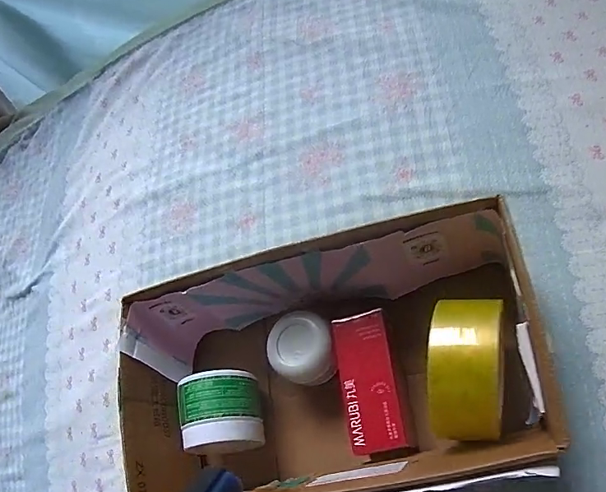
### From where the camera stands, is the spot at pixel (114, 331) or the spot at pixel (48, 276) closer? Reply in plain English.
The spot at pixel (114, 331) is nearer.

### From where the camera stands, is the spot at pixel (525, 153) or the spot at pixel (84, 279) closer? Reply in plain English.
The spot at pixel (525, 153) is nearer.

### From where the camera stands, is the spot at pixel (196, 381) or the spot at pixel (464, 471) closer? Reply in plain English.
The spot at pixel (464, 471) is nearer.

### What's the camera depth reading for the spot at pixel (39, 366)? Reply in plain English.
Maybe 58.7 cm.

